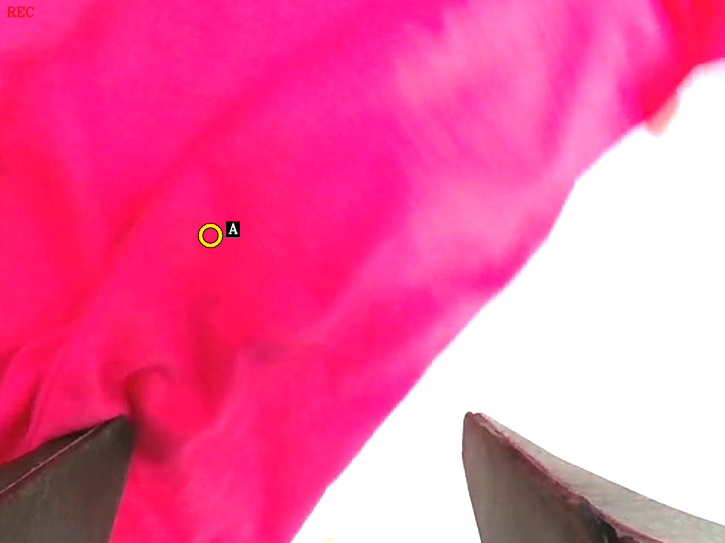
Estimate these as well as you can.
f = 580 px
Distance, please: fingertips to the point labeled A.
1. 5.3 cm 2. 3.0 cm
1.

